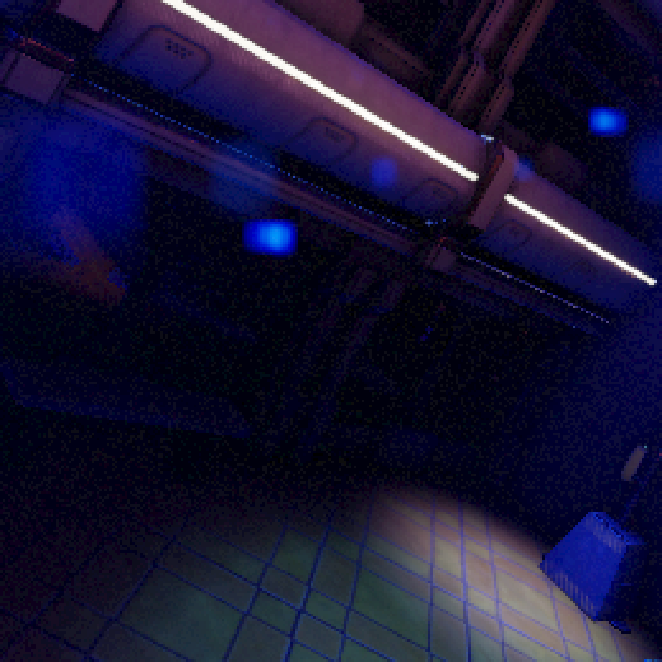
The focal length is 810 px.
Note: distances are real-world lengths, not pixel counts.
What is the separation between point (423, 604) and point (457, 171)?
4657 mm

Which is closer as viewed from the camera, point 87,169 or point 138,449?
point 87,169

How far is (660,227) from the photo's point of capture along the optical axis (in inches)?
499

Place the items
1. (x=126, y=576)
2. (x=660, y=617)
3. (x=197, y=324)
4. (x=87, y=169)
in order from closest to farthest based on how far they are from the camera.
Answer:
(x=126, y=576) → (x=87, y=169) → (x=197, y=324) → (x=660, y=617)

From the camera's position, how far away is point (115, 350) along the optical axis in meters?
9.39

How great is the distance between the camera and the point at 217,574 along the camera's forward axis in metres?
8.06

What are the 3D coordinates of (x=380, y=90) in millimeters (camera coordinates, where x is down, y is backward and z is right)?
(-2467, -8049, 511)

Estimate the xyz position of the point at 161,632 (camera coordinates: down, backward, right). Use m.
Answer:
(2.18, -7.03, -1.19)

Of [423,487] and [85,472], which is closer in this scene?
[85,472]

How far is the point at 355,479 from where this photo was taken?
11.4 m

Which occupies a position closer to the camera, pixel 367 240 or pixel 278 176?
pixel 278 176

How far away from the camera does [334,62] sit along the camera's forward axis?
300 inches

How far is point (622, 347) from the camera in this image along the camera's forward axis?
505 inches

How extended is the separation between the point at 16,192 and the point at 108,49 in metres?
2.02

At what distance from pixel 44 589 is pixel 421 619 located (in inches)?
152

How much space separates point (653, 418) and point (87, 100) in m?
9.32

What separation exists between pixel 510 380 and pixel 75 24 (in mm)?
9457

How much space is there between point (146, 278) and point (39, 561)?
3044 mm

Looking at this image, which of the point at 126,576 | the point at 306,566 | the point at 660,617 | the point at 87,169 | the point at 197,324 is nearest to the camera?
the point at 126,576

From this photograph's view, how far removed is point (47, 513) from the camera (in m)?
7.69

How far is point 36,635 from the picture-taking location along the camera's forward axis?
643cm

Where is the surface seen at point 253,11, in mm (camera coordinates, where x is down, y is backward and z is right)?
(-2811, -6939, -676)

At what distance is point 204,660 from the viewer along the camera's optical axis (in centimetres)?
698
